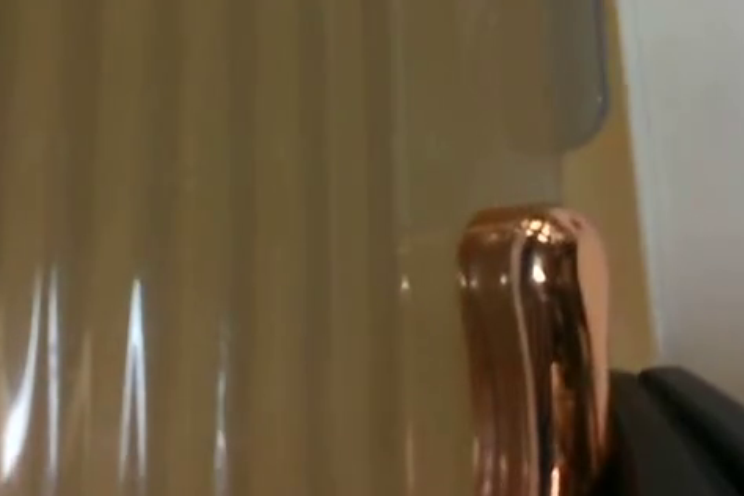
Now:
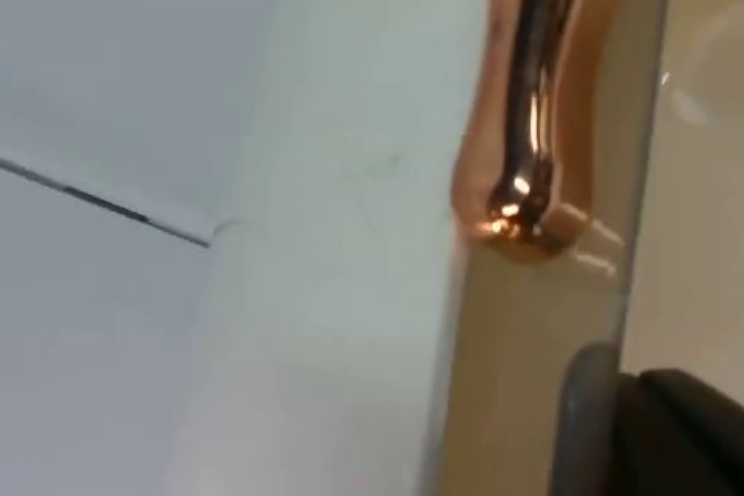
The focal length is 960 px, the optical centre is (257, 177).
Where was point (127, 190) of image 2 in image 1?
out of view
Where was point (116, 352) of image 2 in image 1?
out of view
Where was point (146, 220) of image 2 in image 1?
out of view
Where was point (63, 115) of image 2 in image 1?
out of view
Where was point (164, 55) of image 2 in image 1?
out of view
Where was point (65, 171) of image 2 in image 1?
out of view
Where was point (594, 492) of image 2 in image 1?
on the gripper
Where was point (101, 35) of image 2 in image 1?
out of view
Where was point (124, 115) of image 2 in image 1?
out of view
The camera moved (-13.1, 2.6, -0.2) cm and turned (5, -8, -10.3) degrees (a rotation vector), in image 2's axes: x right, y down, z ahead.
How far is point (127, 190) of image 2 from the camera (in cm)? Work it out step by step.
Same point in image 1: out of view, so can't triangulate
Estimated depth: about 39.1 cm
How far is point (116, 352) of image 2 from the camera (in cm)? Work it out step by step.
Same point in image 1: out of view, so can't triangulate
Estimated depth: about 41.6 cm
